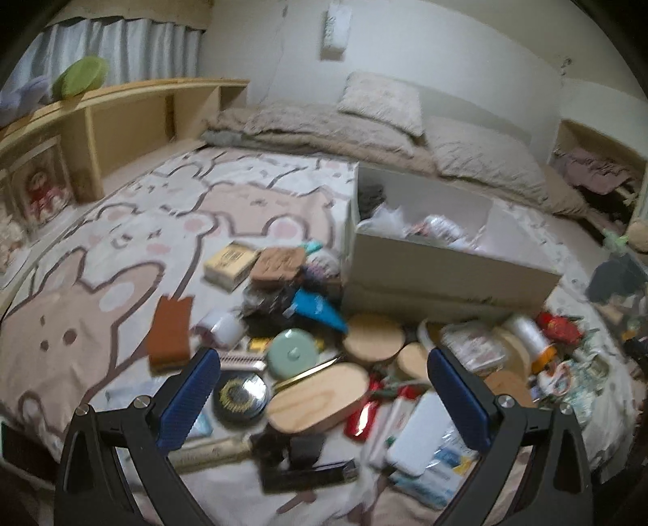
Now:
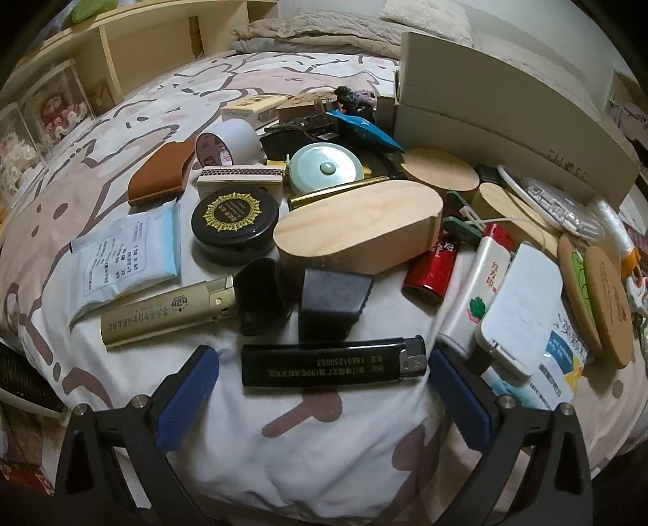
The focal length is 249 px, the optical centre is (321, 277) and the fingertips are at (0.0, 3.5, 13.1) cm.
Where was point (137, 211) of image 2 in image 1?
[158, 374]
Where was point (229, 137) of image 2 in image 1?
[224, 332]
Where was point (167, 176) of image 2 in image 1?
[177, 349]
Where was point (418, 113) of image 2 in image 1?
[359, 291]
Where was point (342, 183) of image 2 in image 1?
[304, 370]
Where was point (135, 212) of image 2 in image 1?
[157, 375]
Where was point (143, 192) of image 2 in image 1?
[160, 361]
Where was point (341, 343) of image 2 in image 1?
[312, 467]
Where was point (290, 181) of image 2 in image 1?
[270, 368]
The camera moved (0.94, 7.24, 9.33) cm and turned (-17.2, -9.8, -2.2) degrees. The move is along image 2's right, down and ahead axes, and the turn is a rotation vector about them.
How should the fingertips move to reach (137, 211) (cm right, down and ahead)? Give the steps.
Match in image 1: (158, 374)
Lens distortion: large, but it has little effect on this depth
With the camera's turn undone = (158, 374) rotated by (17.2, 9.8, 2.2) degrees = (219, 285)
Shift in x = 219 - 137 = 82 px
Pixels from centre = 219 - 321 = -102 px
Depth = (focal length * move right - pixels from centre * move ahead) / shift = (249 * 0.94 - (-102) * 9.33) / 82 = (234.06 - (-951.66)) / 82 = 1185.72 / 82 = 14.5 cm
Right of the camera ~ -13.8 cm
Down from the camera ~ -5.0 cm
From the fingertips = (right, down, depth) - fingertips = (-13.8, -5.0, 14.5) - (0.0, 3.5, 13.1) = (-13.8, -8.5, 1.4) cm
If I closed now, would that point be between the fingertips? no
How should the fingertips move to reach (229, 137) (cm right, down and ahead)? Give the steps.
Match in image 1: (224, 332)
Lens distortion: too large to triangulate
Depth ~ 13.7 cm
Right of the camera ~ -6.0 cm
Down from the camera ~ -9.2 cm
From the fingertips = (right, down, depth) - fingertips = (-6.0, -9.2, 13.7) - (0.0, 3.5, 13.1) = (-6.0, -12.7, 0.6) cm
If I closed now, would that point be between the fingertips? no
